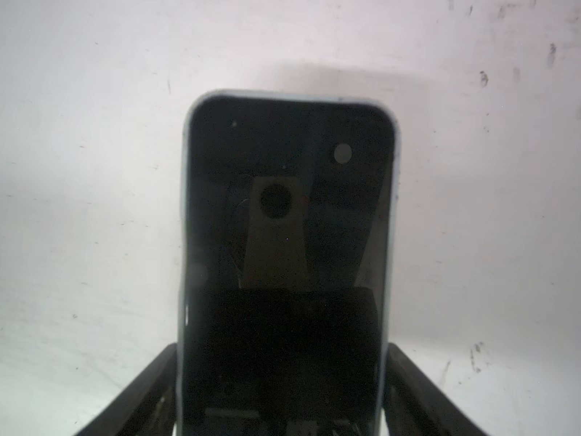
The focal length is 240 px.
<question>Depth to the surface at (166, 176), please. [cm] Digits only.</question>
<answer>14.1</answer>
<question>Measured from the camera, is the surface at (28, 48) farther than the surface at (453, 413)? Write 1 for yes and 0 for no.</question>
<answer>1</answer>
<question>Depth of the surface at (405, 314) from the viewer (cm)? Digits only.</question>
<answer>13.7</answer>
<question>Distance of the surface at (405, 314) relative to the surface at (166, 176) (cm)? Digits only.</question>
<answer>15.4</answer>
